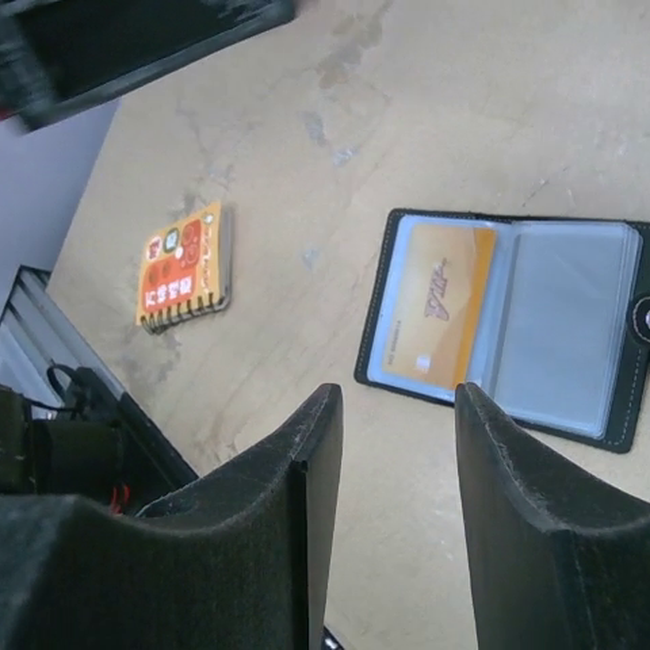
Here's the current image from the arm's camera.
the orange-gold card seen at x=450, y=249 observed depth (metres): 0.316
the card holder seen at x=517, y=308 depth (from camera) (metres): 0.289
